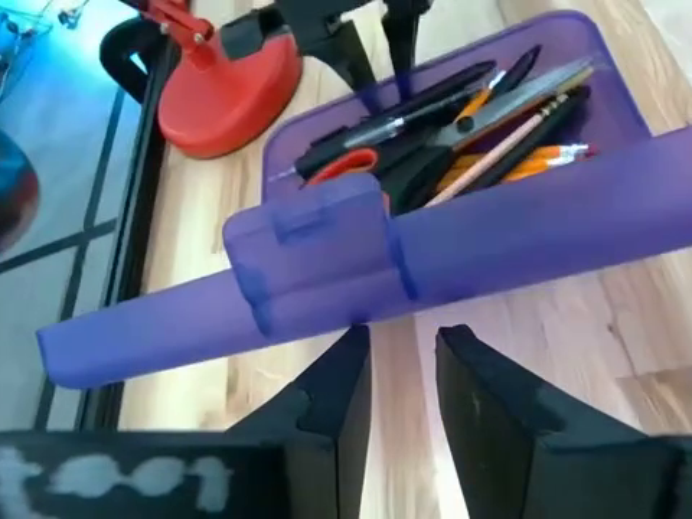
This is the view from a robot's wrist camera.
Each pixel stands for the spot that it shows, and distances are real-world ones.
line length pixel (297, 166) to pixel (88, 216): 216 centimetres
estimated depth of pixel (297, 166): 31 centimetres
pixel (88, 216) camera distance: 215 centimetres
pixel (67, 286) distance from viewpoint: 198 centimetres
